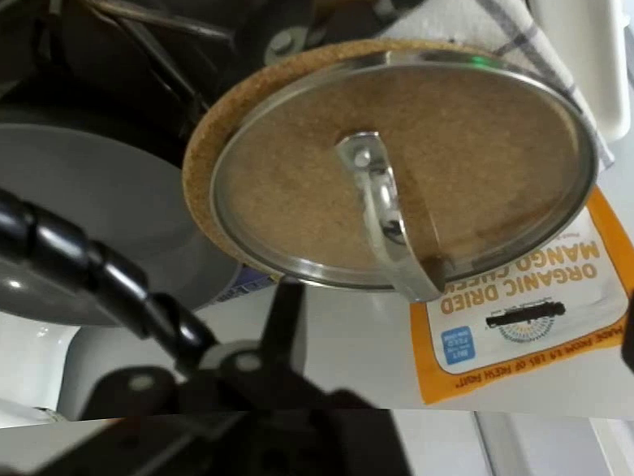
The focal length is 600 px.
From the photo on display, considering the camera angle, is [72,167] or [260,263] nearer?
[260,263]

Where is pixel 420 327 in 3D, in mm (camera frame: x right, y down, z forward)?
(66, 57, 374)

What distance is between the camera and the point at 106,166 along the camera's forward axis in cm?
36.7

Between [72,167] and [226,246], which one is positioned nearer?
[226,246]

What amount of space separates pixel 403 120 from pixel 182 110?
206 millimetres

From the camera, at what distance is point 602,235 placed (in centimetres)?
34.1

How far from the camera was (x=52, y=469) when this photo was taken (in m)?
0.089

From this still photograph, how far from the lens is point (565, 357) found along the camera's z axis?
1.084 ft

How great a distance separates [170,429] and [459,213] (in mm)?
209

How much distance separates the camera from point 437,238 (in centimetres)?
28.6

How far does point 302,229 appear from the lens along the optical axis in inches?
11.67

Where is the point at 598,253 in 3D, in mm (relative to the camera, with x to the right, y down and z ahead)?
(164, 9, 338)

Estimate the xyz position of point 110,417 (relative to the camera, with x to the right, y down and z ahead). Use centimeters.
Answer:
(-3.4, 3.0, 10.0)

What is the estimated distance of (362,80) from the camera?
0.213 meters

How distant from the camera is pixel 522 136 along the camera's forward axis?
0.239 meters

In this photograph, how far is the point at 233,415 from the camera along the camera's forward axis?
0.112m

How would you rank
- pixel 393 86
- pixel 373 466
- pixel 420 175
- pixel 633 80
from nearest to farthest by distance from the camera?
pixel 373 466 < pixel 393 86 < pixel 420 175 < pixel 633 80

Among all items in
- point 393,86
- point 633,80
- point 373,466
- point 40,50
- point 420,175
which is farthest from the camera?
point 633,80

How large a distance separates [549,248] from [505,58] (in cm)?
16.3

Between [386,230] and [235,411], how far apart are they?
12.8 centimetres

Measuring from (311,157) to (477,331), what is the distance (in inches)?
6.59

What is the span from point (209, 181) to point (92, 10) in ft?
0.478

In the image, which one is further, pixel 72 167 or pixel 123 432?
pixel 72 167
